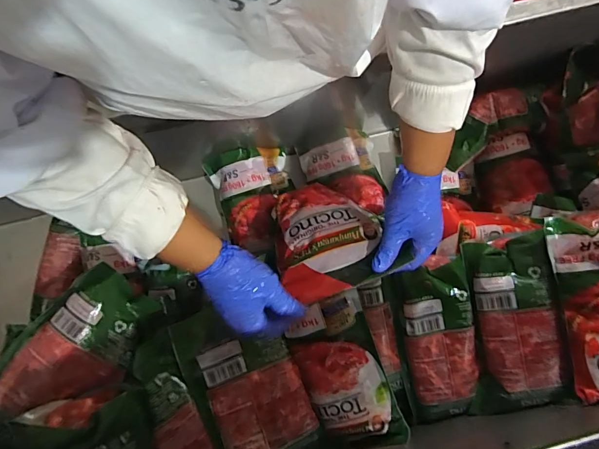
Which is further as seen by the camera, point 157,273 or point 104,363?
point 157,273

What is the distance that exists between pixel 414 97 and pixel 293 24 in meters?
0.15

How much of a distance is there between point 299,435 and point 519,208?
46.7 cm

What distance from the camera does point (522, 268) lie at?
44.8 centimetres

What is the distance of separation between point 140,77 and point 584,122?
24.62 inches

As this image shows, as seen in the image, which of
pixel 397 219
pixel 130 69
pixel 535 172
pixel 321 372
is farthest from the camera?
pixel 535 172

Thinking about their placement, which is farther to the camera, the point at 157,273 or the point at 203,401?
the point at 157,273

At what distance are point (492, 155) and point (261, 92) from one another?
1.465ft

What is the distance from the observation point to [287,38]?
0.27 m

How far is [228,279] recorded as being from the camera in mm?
376

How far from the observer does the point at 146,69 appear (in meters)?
0.23

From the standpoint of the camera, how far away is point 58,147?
28.9cm

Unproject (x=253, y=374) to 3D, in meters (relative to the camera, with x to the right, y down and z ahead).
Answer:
(-0.054, 0.182, 0.472)

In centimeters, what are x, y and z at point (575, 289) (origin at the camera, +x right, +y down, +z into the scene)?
(32.1, 7.5, 41.2)

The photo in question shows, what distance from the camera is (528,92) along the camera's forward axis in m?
0.56

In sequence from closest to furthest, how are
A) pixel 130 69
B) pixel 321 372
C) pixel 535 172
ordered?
pixel 130 69
pixel 321 372
pixel 535 172

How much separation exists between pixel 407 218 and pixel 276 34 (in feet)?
0.77

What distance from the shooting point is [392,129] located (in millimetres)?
668

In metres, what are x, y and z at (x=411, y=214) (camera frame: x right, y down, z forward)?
(0.123, -0.011, 0.404)

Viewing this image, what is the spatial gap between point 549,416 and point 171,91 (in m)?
0.53

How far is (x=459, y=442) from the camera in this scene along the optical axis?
46.2 centimetres

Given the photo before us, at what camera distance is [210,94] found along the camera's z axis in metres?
0.28

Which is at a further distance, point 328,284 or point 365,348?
point 365,348
